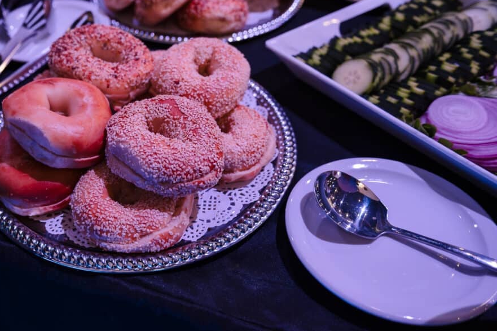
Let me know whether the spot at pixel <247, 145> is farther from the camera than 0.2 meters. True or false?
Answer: True.
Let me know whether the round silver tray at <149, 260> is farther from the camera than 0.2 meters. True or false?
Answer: True.
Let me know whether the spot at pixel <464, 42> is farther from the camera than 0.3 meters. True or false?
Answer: True.
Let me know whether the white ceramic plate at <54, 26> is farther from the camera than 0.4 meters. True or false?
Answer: True.
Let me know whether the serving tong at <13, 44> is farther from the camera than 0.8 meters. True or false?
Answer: False.
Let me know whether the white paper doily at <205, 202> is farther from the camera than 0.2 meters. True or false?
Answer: True.
